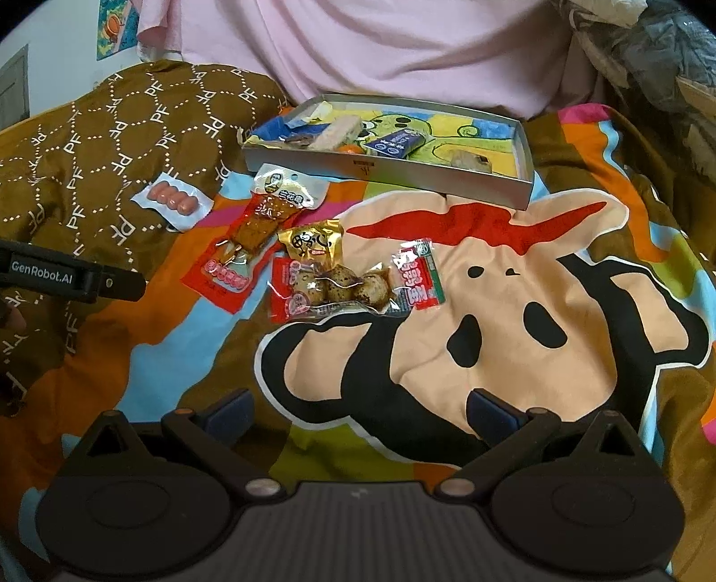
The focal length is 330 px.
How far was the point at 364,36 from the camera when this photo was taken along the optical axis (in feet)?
1.428

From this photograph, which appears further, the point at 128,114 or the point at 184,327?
the point at 128,114

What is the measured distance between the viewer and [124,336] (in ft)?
0.677

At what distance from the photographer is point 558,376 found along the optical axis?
0.564ft

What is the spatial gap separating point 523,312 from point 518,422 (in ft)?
0.510

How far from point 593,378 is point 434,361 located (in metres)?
0.107

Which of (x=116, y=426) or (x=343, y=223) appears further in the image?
(x=343, y=223)

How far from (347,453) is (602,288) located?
0.676ft

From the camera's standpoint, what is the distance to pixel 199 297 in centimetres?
27.5

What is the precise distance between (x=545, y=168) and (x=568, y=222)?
102 millimetres

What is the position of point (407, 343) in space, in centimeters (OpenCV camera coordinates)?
(3.5, 2.4, 24.0)

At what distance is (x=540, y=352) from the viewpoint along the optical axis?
191 millimetres

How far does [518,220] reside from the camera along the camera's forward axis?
1.012ft

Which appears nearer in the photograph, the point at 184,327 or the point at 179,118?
the point at 184,327

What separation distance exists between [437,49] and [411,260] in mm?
429

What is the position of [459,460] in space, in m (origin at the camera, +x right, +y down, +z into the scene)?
(0.054, 0.081, 0.161)

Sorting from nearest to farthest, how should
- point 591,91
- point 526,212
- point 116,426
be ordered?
point 116,426 < point 526,212 < point 591,91

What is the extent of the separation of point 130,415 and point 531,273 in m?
0.324

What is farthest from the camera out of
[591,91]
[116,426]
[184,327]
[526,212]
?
[591,91]

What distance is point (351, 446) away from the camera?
170 mm

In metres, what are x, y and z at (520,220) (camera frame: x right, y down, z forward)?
(0.167, -0.095, 0.309)

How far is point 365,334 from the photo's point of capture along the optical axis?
246mm

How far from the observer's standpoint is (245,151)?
0.365 meters
